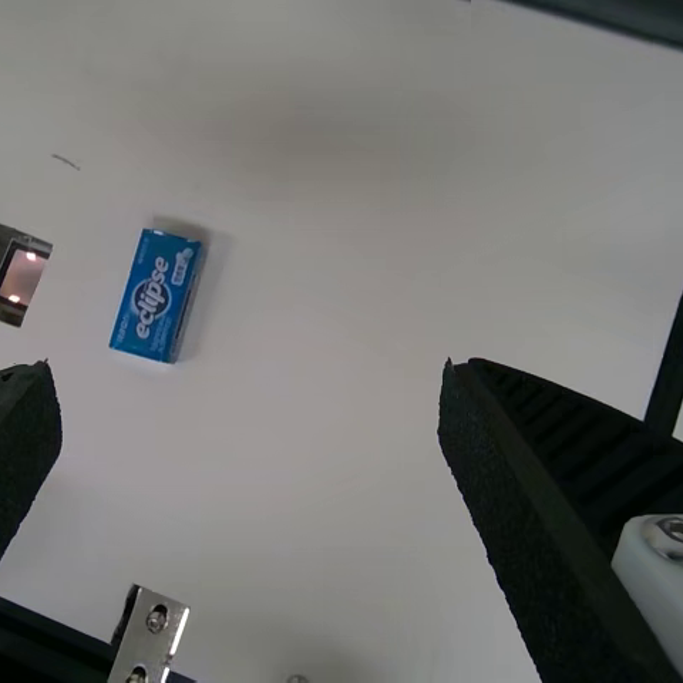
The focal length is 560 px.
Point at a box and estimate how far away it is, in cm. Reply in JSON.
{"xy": [157, 295], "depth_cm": 33.4}
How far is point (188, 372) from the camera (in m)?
0.350
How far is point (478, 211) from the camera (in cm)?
34.7
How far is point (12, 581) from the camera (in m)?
0.344
